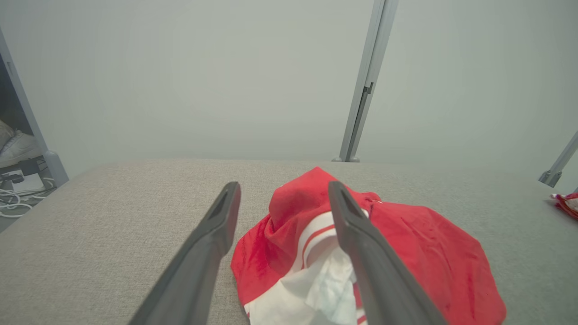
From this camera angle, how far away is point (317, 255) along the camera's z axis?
146 mm

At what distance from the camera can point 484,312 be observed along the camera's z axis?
191 mm

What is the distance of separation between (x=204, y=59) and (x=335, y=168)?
1.558ft

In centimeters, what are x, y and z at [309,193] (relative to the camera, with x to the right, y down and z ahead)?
(1.6, 1.5, 16.4)

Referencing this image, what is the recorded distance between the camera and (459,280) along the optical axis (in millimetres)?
210

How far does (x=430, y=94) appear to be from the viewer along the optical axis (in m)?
0.740

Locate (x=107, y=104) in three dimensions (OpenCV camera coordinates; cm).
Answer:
(-53.5, -20.5, 63.5)

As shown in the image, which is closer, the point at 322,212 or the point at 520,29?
the point at 322,212

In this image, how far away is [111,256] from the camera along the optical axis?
234mm

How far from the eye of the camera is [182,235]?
266 mm

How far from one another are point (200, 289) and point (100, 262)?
9.76 inches

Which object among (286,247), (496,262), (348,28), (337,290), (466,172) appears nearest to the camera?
(337,290)

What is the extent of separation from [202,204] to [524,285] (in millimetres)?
415

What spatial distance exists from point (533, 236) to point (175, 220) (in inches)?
20.46

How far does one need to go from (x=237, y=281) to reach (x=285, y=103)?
0.591m

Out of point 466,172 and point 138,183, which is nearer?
point 138,183

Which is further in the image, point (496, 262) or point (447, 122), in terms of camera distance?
point (447, 122)

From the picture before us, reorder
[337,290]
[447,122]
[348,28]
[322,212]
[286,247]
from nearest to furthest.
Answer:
[337,290] → [322,212] → [286,247] → [348,28] → [447,122]

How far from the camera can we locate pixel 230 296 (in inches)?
8.20

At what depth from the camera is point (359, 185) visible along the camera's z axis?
401mm

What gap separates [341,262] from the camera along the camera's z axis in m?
0.126

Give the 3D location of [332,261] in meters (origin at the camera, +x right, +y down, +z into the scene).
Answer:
(0.026, 0.053, 0.132)

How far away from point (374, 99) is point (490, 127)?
0.509 meters
